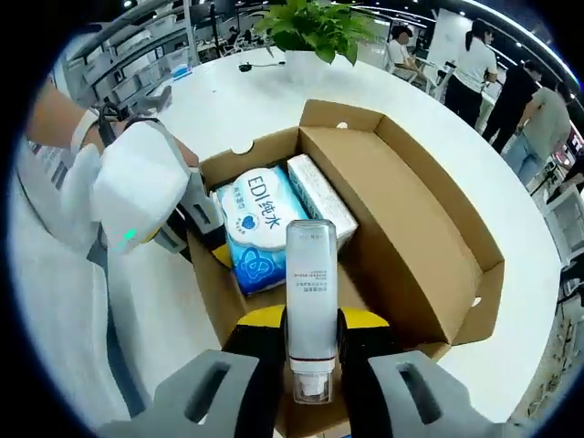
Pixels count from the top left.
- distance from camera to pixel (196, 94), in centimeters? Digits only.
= 54.5
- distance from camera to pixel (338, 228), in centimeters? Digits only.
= 18.3
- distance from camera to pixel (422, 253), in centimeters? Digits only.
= 15.1
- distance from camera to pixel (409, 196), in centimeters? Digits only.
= 20.1
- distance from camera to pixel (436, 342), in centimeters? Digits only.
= 11.4
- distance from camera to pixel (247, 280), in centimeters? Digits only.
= 17.6
